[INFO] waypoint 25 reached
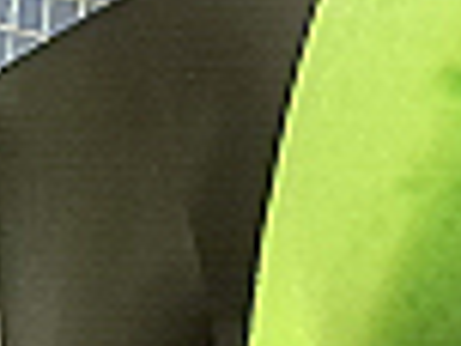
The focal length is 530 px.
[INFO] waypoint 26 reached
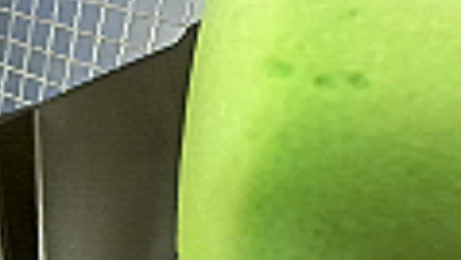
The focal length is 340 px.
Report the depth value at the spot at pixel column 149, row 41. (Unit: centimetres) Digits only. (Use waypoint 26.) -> 52
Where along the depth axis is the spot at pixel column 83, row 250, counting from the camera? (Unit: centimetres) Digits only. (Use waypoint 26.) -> 28
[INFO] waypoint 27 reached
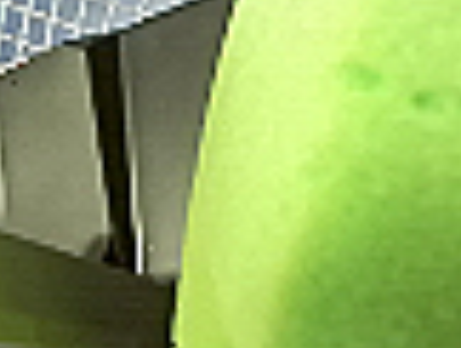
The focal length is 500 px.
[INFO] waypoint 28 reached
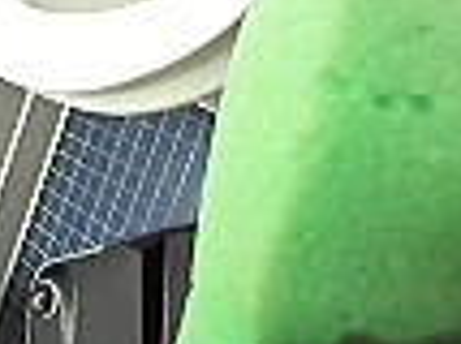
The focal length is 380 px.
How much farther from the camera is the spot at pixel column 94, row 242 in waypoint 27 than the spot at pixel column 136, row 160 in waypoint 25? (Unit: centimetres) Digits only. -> 14
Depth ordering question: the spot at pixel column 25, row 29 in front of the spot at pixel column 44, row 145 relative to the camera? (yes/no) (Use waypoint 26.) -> no
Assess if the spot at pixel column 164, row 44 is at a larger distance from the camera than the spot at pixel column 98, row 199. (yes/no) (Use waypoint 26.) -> yes
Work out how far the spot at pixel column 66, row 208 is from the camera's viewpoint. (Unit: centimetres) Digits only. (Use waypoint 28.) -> 97
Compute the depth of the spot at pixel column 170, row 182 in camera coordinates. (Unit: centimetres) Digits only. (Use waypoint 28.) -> 83
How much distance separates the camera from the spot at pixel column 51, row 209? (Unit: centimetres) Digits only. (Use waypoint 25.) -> 34
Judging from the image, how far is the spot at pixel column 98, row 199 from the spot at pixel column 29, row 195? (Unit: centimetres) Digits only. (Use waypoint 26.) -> 8
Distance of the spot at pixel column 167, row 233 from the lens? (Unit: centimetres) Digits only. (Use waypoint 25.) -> 29
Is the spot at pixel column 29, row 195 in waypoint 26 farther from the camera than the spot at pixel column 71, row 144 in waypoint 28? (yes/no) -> no
